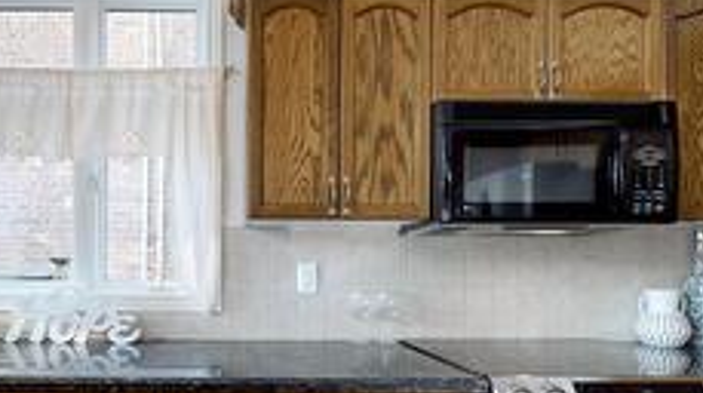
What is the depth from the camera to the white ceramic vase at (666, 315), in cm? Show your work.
Edges: (664, 287), (664, 349)
Actual size across the view ≈ 20.8 cm
Size in pixels = 349 − 287 = 62 px
Focal length ≈ 880 px
Distance from the camera = focal length × actual size ÷ size in pixels = 880 × 20.8 ÷ 62 = 295.2 cm
